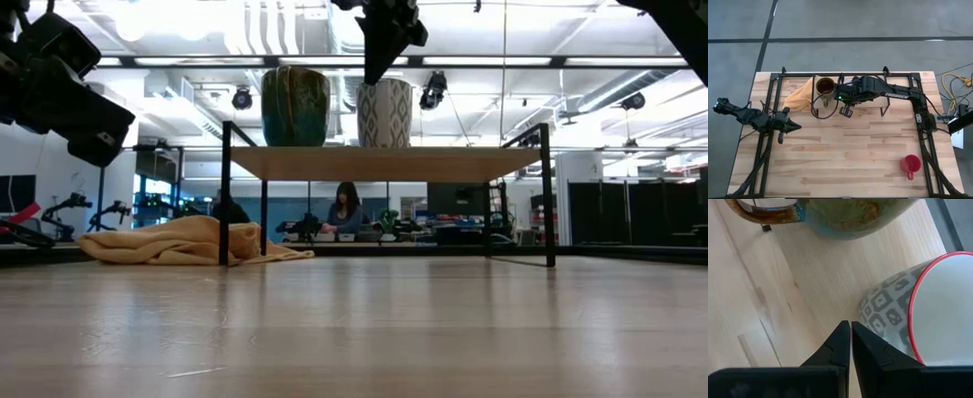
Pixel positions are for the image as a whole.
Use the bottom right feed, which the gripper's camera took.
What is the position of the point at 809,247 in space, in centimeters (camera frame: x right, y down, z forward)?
(-3.4, -5.6, 19.6)

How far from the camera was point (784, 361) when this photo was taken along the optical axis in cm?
33.1

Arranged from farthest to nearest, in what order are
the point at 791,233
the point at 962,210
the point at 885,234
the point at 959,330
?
the point at 962,210, the point at 885,234, the point at 791,233, the point at 959,330

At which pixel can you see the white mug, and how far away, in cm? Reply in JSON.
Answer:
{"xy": [948, 312], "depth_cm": 11.4}

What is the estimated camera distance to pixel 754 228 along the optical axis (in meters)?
0.33

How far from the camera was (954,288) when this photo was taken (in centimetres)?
11.2

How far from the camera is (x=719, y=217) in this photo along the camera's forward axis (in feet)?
1.02

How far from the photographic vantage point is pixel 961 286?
0.11 m

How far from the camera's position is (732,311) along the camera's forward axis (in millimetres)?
310

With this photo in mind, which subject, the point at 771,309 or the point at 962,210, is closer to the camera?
the point at 771,309

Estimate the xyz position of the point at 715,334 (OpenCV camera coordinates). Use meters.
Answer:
(-0.215, 0.062, 0.301)

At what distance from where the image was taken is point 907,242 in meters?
0.23

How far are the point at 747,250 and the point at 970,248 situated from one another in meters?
1.88

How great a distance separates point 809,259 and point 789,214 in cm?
5.6

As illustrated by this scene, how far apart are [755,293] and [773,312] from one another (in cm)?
4.6

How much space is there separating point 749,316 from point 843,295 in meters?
0.21

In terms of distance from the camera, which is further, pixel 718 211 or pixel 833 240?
pixel 718 211

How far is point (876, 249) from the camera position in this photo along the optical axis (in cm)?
21.5
